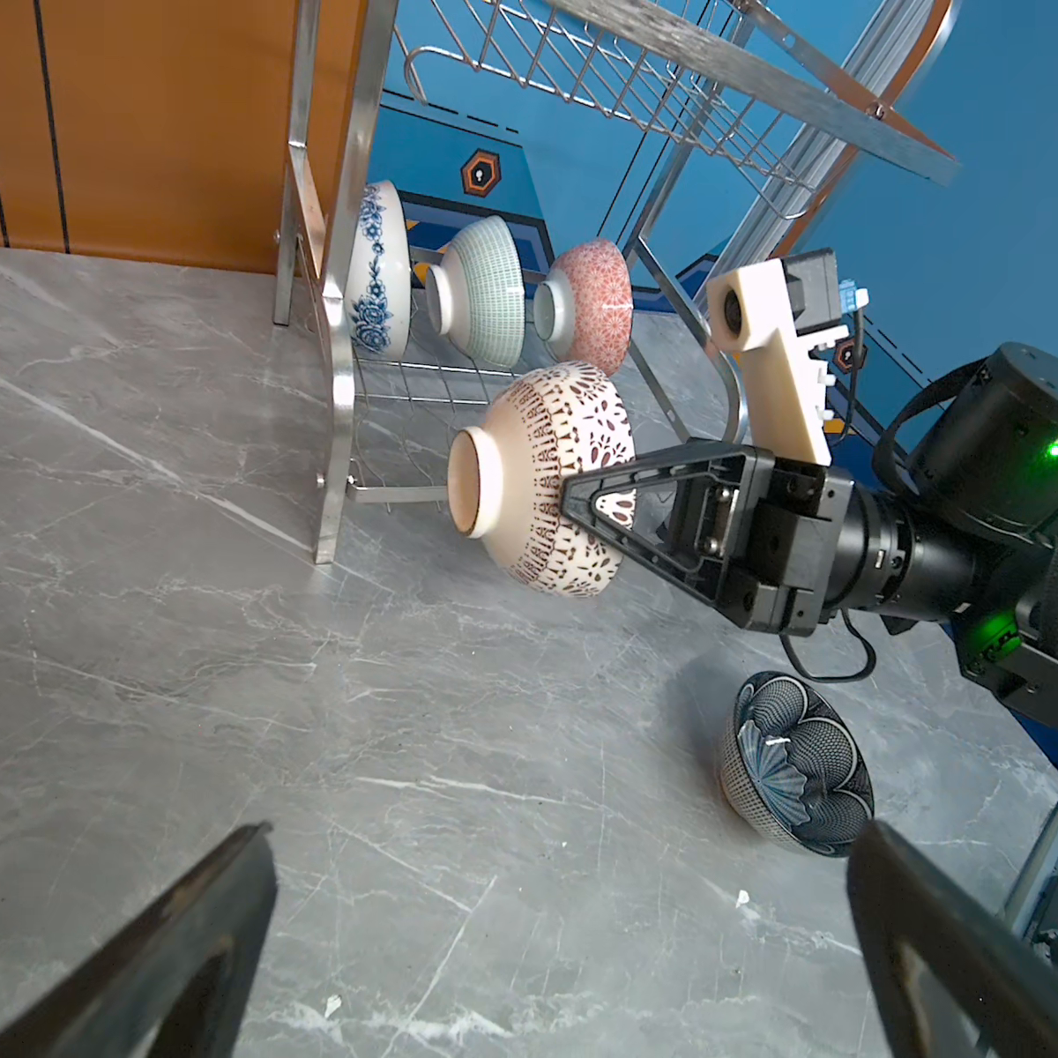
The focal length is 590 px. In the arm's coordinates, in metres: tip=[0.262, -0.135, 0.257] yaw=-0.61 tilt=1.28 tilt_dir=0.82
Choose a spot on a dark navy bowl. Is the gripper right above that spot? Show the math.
Dark navy bowl: at (797, 764)
Going straight down, the gripper lands at: (316, 1034)
Error right in the picture ~ 0.298 m
Error up in the picture ~ 0.156 m
Picture right, in the arm's axes = (cos(yaw), sin(yaw)) = (cos(-0.61), sin(-0.61)) = (0.820, -0.573)
Picture up, in the arm's axes = (-sin(yaw), cos(yaw)) = (0.573, 0.820)
Move = error right * picture right + error up * picture up = 0.298 * (0.820, -0.573) + 0.156 * (0.573, 0.820) = (0.334, -0.043) m
New position = tip + move = (0.262, -0.135) + (0.334, -0.043) = (0.596, -0.178) m
Distance to move = sqrt(0.334**2 + (-0.043)**2) = 0.337 m
Lined up (within 0.02 m)? 0.337 >= 0.02, so no
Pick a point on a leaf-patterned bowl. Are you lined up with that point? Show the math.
Leaf-patterned bowl: at (543, 477)
Going straight down, the gripper lands at: (316, 1034)
Error right in the picture ~ 0.020 m
Error up in the picture ~ 0.162 m
Picture right, in the arm's axes = (cos(yaw), sin(yaw)) = (cos(-0.61), sin(-0.61)) = (0.820, -0.573)
Picture up, in the arm's axes = (-sin(yaw), cos(yaw)) = (0.573, 0.820)
Move = error right * picture right + error up * picture up = 0.020 * (0.820, -0.573) + 0.162 * (0.573, 0.820) = (0.109, 0.121) m
New position = tip + move = (0.262, -0.135) + (0.109, 0.121) = (0.371, -0.014) m
Distance to move = sqrt(0.109**2 + 0.121**2) = 0.163 m
Lined up (within 0.02 m)? 0.163 >= 0.02, so no
